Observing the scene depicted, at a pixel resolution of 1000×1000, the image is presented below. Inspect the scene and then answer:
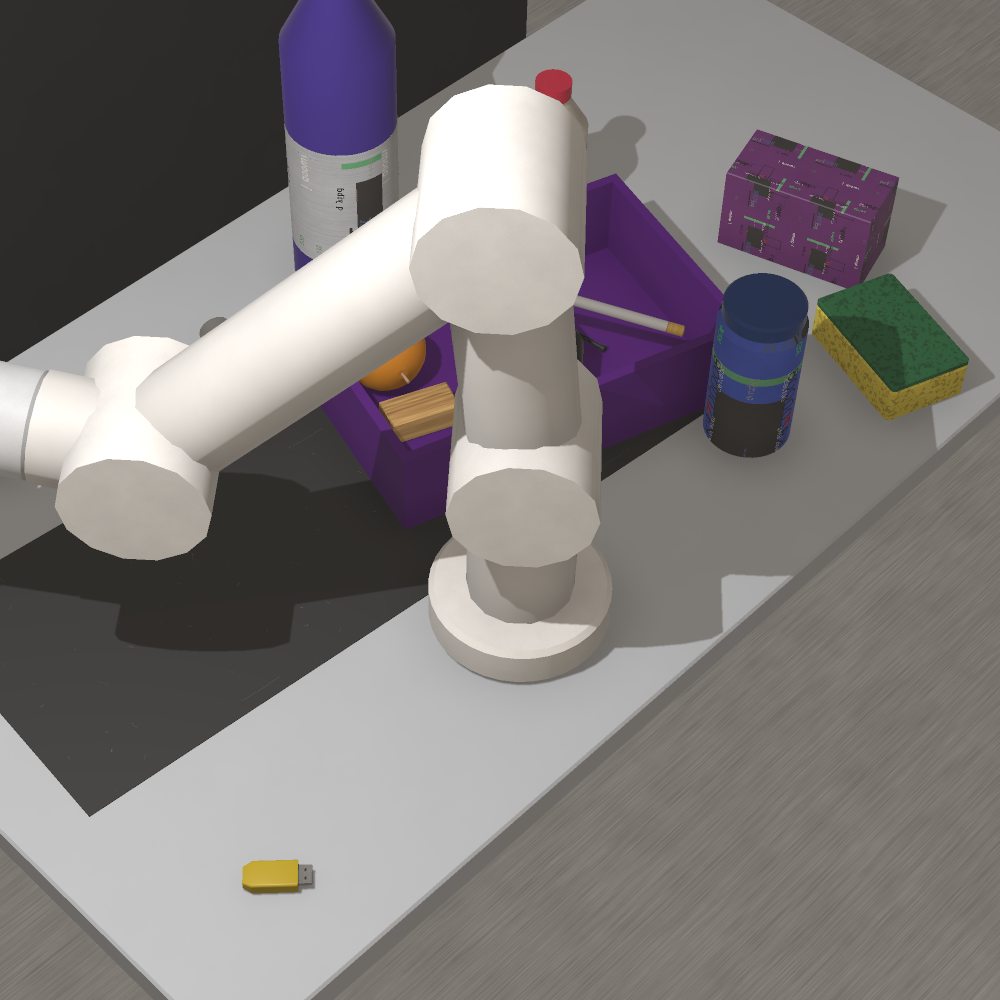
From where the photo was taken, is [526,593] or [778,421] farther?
[778,421]

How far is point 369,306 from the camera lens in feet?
4.182

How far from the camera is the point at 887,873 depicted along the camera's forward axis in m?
2.114

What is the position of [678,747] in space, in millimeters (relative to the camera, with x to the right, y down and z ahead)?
(183, 254, 2206)

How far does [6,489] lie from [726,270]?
61.7 cm

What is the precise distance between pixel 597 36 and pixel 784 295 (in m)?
0.523

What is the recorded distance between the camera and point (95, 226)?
78.99 inches

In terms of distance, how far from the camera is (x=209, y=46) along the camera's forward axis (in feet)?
6.513

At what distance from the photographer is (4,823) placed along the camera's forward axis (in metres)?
1.432

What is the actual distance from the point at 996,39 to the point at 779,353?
1596mm

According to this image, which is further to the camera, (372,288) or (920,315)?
(920,315)

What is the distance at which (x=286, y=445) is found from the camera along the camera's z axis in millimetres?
1658

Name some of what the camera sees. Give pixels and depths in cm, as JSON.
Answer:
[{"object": "block", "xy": [420, 411], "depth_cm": 164.9}, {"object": "plug", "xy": [275, 876], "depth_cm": 139.9}]

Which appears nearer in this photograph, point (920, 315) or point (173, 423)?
point (173, 423)

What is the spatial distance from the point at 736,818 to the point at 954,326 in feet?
2.036

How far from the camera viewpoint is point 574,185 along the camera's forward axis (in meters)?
1.243

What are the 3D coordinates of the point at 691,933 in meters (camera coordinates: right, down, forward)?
(0.184, 0.417, 2.066)

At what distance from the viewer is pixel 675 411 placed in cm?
167.6
